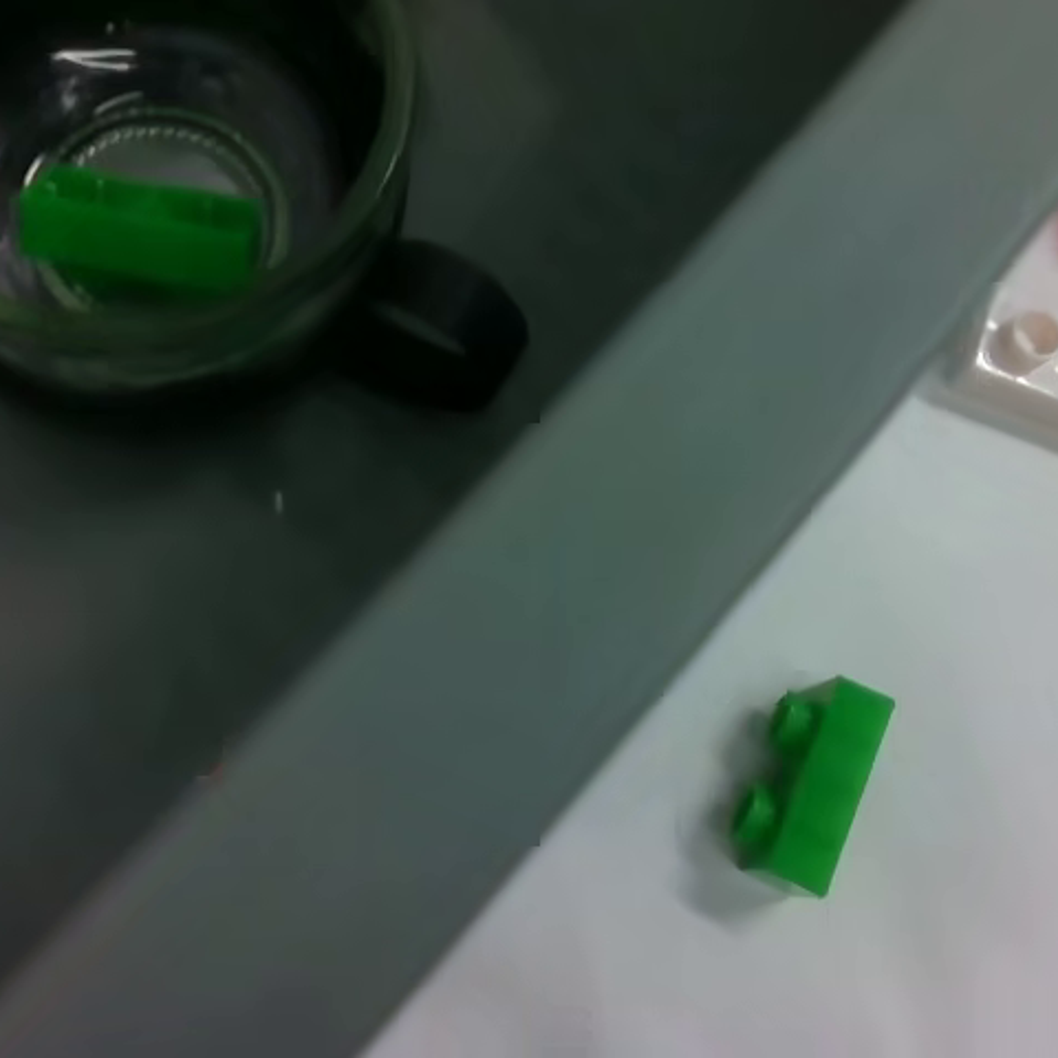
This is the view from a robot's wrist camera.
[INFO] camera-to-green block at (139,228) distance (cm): 19
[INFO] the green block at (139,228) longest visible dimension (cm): 3
